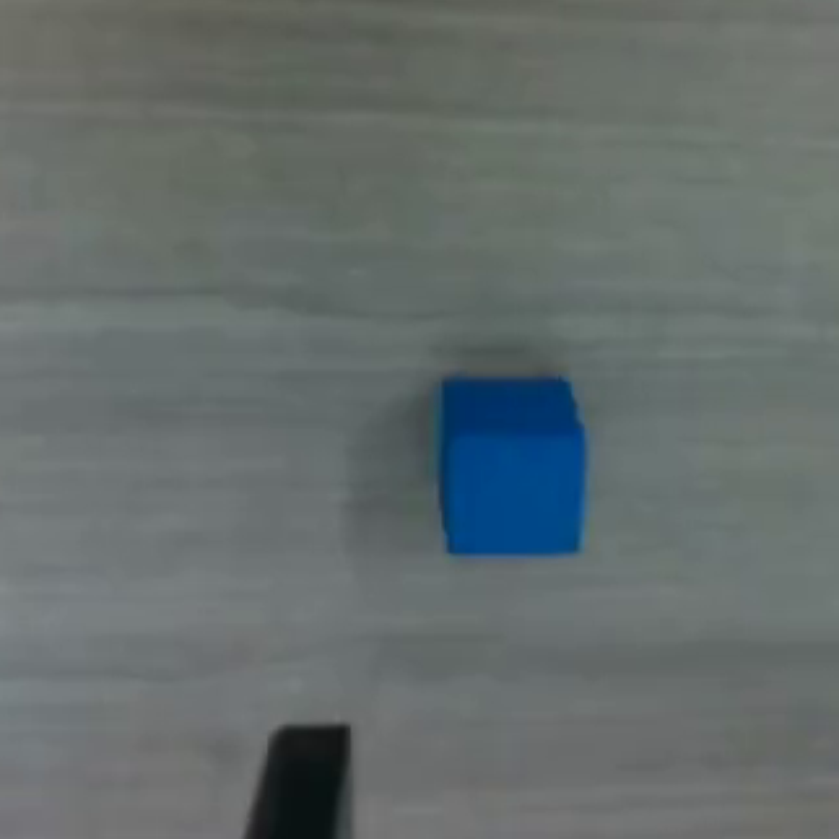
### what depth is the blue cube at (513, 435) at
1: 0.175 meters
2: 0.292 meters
2

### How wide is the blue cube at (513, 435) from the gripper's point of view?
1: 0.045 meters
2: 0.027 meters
2

